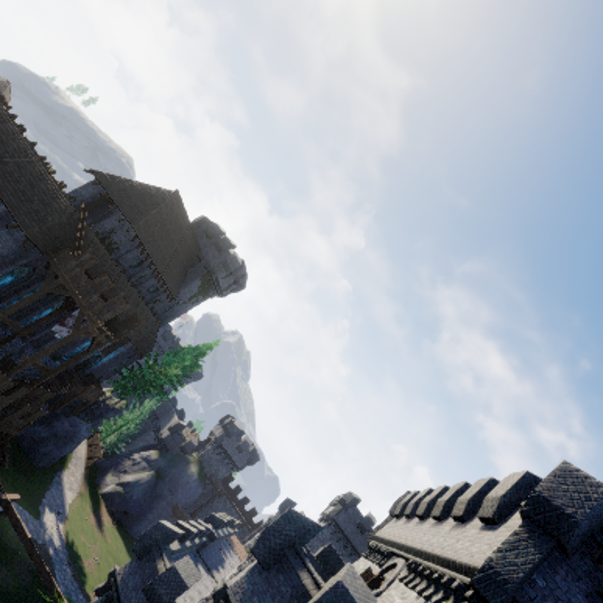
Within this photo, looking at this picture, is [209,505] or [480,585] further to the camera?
[209,505]

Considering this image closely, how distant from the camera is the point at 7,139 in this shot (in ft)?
124

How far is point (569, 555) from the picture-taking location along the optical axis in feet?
35.2

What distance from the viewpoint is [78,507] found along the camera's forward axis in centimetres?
5479

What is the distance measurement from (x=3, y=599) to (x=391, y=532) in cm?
2550

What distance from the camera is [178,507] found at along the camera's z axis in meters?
65.9

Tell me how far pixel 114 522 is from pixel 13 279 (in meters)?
36.1

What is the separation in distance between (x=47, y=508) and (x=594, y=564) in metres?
49.5

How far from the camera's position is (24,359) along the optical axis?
106 ft

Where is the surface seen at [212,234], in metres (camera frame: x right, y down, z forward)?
(-9.95, -7.74, 60.15)

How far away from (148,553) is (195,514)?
48.1 meters

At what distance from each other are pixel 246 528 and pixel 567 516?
221ft

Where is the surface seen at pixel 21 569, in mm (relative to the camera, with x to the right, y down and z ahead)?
(-19176, 18716, 36901)

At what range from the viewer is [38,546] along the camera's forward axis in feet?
135

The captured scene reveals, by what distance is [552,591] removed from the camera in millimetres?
10549

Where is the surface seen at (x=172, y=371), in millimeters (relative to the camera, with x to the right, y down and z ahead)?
(-13852, 7846, 57021)

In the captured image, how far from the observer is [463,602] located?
11.9m

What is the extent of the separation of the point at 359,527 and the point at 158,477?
2689 cm

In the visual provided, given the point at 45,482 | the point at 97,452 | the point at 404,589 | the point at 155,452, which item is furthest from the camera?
the point at 155,452

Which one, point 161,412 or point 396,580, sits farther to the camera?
point 161,412

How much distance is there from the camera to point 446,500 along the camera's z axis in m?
19.5

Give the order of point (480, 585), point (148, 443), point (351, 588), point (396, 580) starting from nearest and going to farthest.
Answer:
point (480, 585) < point (351, 588) < point (396, 580) < point (148, 443)

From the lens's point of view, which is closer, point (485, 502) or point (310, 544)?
point (485, 502)
